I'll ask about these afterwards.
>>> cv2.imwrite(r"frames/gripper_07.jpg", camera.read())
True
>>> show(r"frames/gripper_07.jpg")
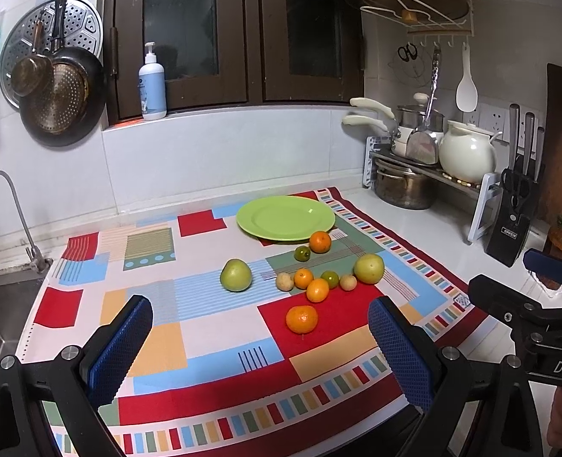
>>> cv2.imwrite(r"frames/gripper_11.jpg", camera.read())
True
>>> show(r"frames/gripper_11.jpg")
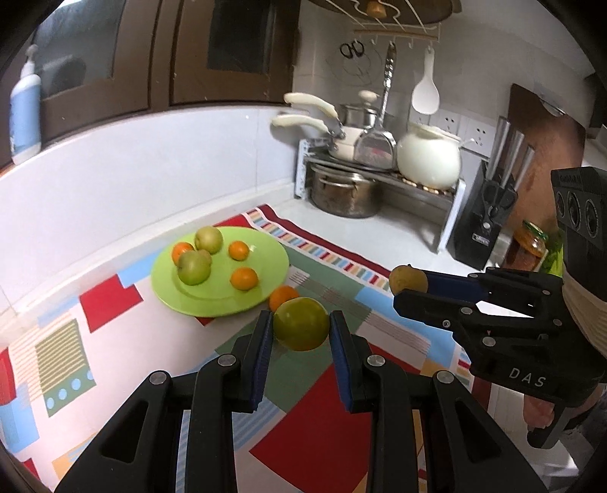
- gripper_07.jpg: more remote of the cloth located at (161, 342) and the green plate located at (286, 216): green plate
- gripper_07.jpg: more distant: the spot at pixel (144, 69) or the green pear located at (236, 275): spot at pixel (144, 69)
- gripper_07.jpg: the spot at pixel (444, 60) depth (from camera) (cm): 50.7
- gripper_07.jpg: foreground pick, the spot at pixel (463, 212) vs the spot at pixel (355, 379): spot at pixel (355, 379)
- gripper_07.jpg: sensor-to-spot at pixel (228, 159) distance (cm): 61.8
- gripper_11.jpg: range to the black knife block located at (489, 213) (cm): 34.8
